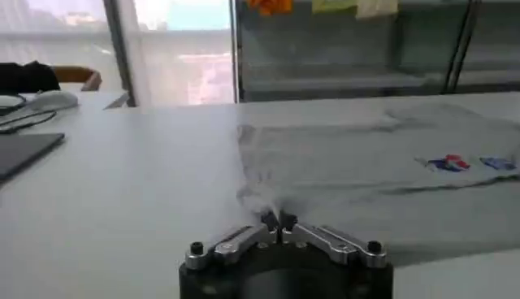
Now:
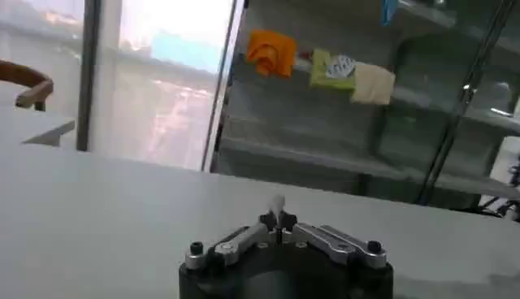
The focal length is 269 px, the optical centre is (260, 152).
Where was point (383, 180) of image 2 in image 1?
[407, 92]
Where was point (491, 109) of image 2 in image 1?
out of view
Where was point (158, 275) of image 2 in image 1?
[206, 151]
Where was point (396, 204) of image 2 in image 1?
[395, 98]
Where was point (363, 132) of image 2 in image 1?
[382, 49]
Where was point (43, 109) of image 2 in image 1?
hidden
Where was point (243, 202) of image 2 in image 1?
[258, 115]
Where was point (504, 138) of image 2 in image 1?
out of view
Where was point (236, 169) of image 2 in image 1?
hidden
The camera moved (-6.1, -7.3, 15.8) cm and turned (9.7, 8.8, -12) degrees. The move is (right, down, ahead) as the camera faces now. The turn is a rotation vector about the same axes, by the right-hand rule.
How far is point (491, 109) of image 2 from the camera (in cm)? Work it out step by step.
Same point in image 1: out of view, so can't triangulate
Depth ~ 173.7 cm
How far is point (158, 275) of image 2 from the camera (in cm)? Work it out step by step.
Same point in image 1: (206, 151)
Lens distortion: small
Corrected for the turn = (206, 151) rotated by (-9.7, -8.8, 12) degrees = (157, 181)
Shift in y = 181 - 275 = -94 px
Pixels from centre = 181 - 152 = 29 px
Depth = (focal length * move down - pixels from centre * move ahead) / shift = (269 * (-7.3) - 29 * 15.8) / (-94) = (-1963.7 - 458.2) / (-94) = -2421.9 / (-94) = 25.8 cm
